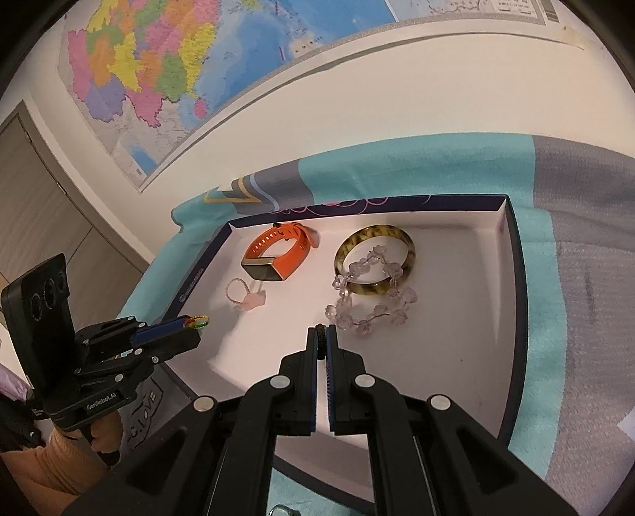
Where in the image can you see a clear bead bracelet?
(371,302)

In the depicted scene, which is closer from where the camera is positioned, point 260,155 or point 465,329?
point 465,329

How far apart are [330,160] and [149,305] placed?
1.193 ft

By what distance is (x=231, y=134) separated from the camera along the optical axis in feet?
0.933

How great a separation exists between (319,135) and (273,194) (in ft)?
0.367

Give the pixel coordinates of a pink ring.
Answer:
[244, 296]

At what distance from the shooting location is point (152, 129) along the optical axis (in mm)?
322

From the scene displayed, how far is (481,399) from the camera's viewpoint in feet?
0.300

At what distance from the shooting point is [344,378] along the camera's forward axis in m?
0.082

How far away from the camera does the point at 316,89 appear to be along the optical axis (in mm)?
192

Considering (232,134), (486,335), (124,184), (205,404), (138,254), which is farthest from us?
(138,254)

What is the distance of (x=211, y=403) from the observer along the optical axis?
0.209ft

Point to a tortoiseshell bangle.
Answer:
(375,260)

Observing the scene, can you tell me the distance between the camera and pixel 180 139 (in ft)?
1.064

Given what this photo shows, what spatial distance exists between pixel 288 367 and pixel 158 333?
12.3 cm

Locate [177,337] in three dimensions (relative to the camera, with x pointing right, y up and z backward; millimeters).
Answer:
(-103, -46, -152)

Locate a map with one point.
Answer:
(159, 72)

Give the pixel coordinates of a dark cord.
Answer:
[322,346]

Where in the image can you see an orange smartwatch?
[278,256]

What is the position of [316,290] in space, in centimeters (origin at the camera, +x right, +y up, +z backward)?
(-0.2, -1.2, -18.8)

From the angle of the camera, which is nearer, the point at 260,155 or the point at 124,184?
the point at 260,155

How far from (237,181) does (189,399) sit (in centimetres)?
30.7

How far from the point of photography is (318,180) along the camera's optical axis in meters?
0.266
